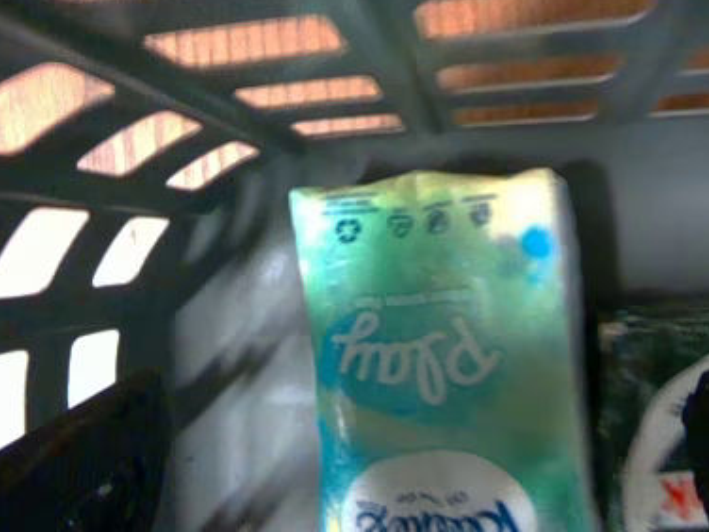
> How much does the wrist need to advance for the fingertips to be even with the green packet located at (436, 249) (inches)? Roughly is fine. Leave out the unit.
1
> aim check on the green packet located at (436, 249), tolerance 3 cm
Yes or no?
yes
